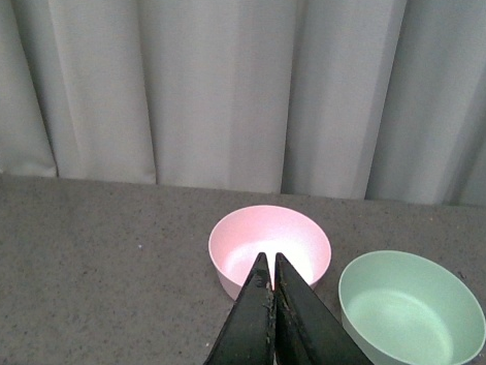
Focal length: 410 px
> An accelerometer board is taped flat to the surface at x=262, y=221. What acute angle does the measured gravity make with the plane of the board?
Roughly 22°
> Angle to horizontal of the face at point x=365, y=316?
Roughly 8°
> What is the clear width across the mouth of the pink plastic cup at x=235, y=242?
Roughly 107 mm
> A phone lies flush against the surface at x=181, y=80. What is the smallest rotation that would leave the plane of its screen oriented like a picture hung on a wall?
Roughly 4°
